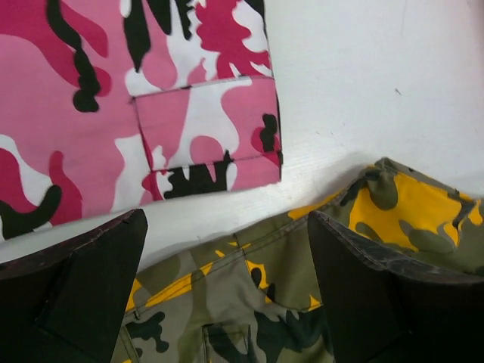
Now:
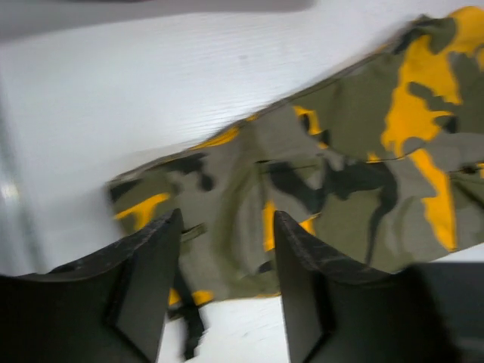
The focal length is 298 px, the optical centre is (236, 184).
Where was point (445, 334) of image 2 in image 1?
on the gripper
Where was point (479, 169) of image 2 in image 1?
hidden
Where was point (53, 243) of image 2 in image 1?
out of view
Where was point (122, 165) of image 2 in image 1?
hidden
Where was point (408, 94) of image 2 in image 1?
hidden
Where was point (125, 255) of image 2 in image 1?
on the gripper
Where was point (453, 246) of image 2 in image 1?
out of view
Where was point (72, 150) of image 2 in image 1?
hidden
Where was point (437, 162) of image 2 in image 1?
hidden
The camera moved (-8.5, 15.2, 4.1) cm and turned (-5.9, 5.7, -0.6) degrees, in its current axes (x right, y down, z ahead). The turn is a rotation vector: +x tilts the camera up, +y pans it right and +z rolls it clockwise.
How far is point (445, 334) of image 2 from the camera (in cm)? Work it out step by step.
In image 1: it moves with the camera, so can't triangulate
Depth ~ 3.0 cm
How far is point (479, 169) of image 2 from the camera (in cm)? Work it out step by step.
In image 1: hidden, so can't triangulate
Depth ~ 33.8 cm
